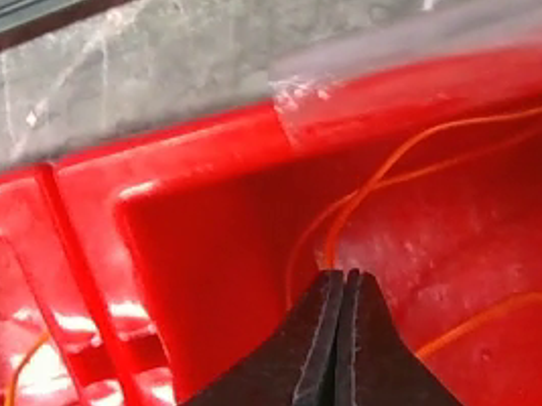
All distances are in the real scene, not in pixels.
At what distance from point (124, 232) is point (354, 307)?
3.9 centimetres

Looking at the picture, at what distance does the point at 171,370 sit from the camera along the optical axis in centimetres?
13.9

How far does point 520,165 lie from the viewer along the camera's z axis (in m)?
0.197

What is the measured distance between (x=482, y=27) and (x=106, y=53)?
0.116 meters

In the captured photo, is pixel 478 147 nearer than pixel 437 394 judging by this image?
No

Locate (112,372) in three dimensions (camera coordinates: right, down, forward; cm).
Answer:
(-2.6, 2.9, 14.0)

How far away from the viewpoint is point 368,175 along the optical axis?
0.202 m

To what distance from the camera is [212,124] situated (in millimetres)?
127

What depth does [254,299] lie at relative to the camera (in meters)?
0.191

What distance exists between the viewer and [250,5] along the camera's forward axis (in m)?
0.198

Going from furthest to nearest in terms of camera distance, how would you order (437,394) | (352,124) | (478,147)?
1. (478,147)
2. (352,124)
3. (437,394)

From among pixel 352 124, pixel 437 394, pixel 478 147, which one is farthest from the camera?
pixel 478 147

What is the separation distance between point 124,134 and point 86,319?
0.271 feet

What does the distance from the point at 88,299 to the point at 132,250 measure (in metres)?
0.012

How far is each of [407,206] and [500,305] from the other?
0.037 m

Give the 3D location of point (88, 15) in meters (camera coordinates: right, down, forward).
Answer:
(-0.045, -0.047, 0.204)

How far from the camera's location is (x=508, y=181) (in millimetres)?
199

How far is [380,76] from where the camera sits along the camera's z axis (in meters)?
0.120

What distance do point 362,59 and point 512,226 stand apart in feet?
0.324

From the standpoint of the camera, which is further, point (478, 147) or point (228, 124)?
point (478, 147)

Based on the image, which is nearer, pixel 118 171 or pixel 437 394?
pixel 437 394

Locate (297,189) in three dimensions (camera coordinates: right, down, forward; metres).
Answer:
(0.007, -0.003, 0.205)

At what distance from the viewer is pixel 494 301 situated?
0.208 meters
